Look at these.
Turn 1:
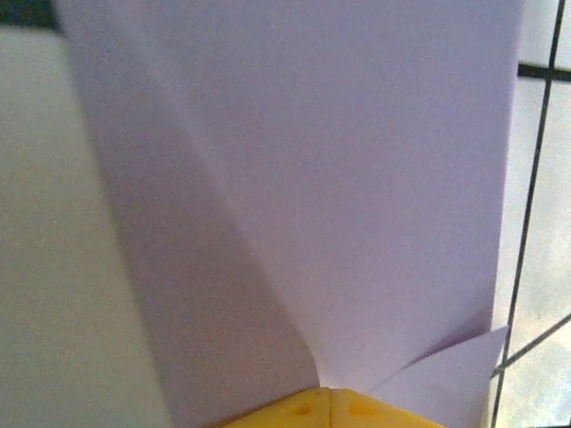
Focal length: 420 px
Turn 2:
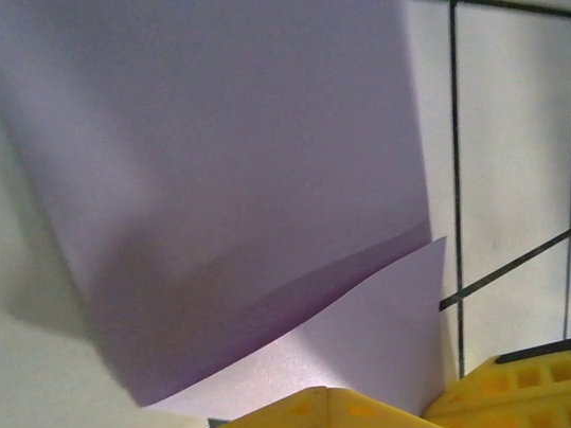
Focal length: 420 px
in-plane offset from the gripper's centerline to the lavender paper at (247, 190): left 2 cm / up 4 cm
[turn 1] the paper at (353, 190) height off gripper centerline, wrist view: up 5 cm
